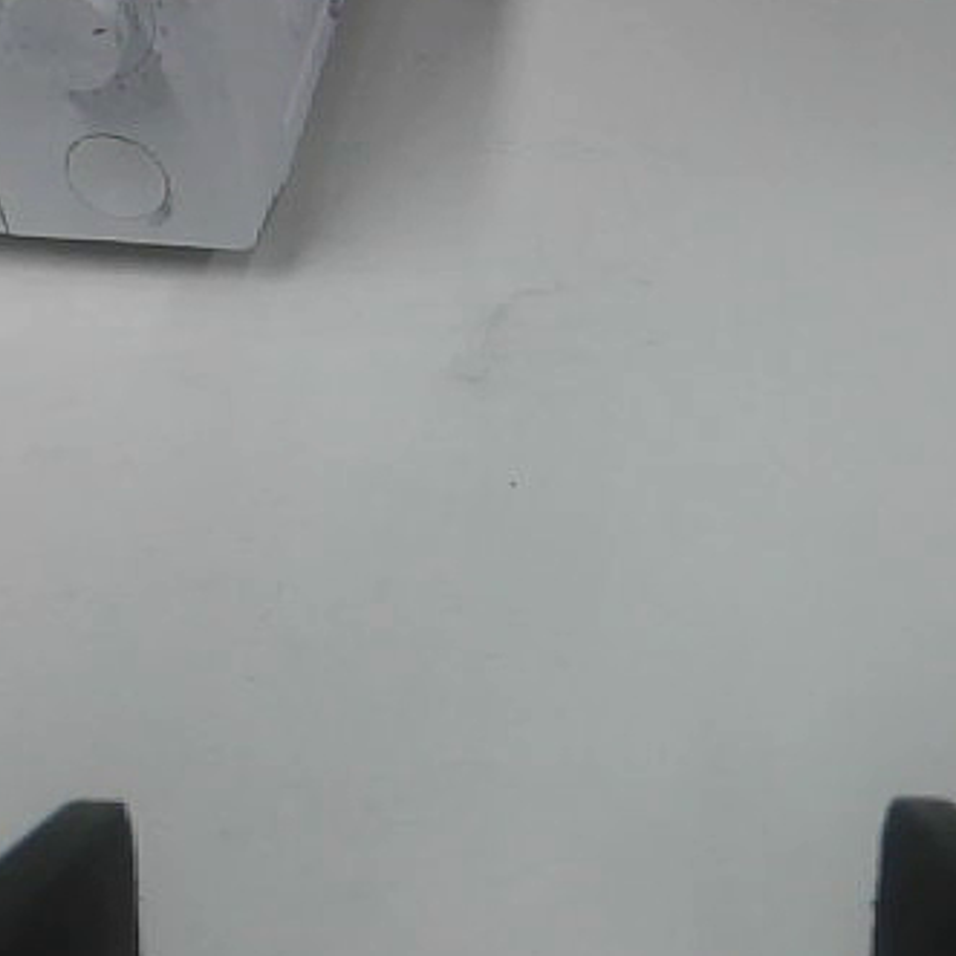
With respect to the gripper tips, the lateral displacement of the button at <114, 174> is 5.0in to the left.
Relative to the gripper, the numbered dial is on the left.
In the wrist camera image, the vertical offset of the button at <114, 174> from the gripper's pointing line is 0.3in up.
